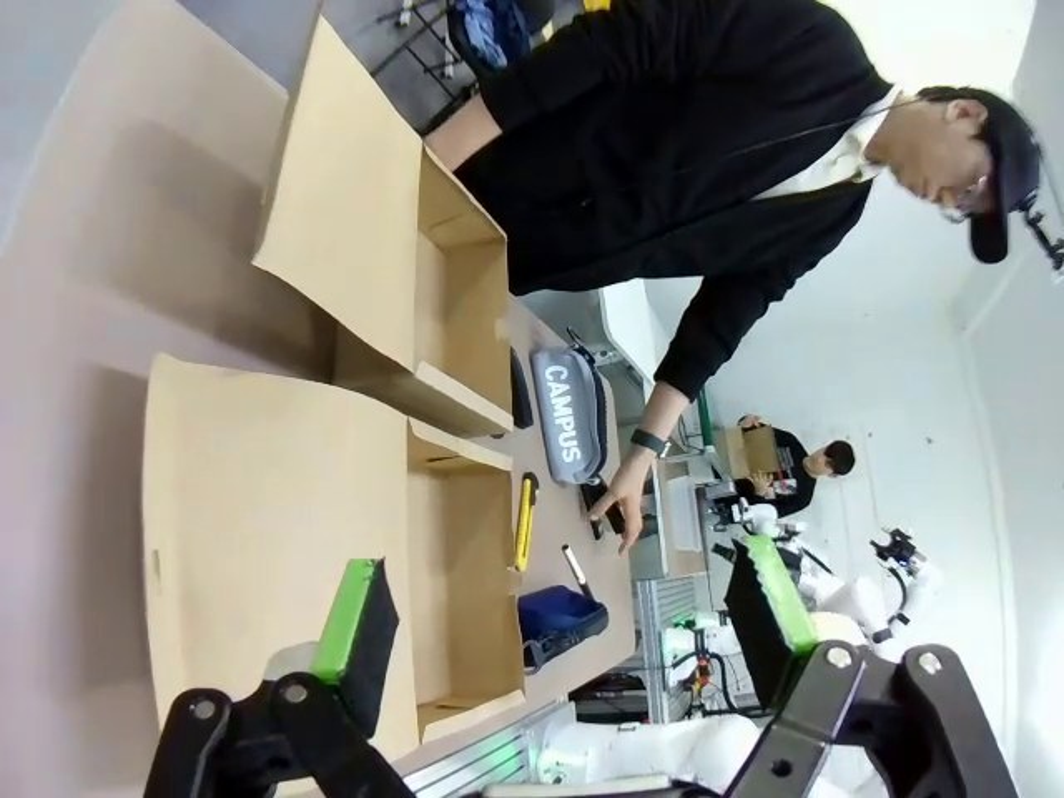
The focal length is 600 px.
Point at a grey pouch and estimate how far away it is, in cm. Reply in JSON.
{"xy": [571, 398], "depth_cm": 95.2}
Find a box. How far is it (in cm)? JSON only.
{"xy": [371, 228], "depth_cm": 42.2}
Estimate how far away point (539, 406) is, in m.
0.919
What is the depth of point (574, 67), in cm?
67.3
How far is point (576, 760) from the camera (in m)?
0.951
